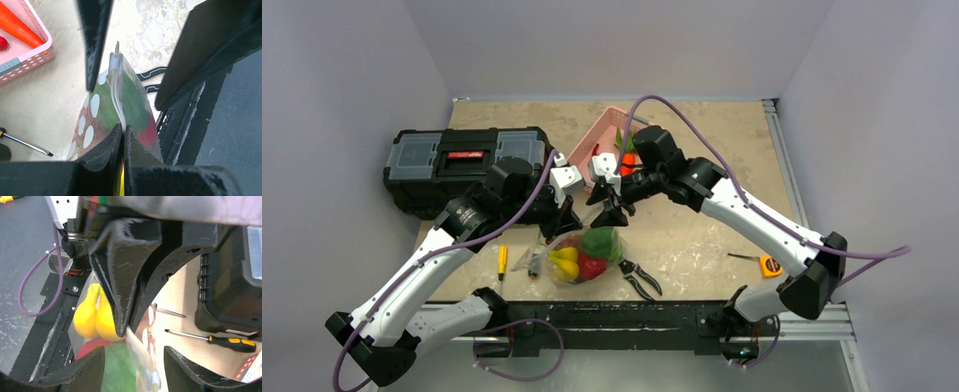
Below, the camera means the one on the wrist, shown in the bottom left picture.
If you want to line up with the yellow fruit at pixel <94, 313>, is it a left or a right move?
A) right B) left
B) left
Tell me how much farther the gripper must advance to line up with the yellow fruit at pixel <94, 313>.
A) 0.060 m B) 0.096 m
B) 0.096 m
